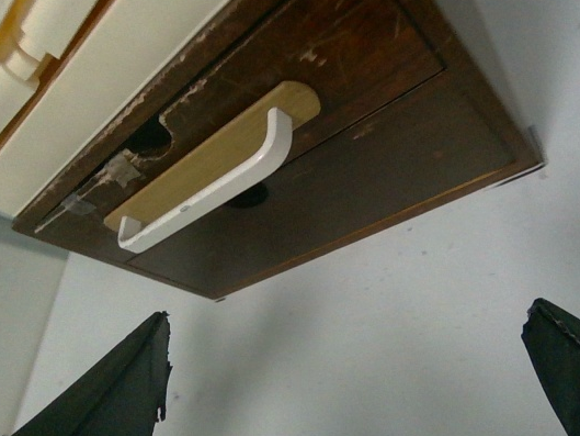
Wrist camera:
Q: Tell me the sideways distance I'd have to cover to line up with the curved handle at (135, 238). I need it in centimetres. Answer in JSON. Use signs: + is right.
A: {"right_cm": -11.5}
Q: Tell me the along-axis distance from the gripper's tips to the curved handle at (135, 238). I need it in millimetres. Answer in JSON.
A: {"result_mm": 171}
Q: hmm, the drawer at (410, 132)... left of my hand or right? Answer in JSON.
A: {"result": "right"}
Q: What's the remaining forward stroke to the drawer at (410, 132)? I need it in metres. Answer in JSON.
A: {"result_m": 0.171}
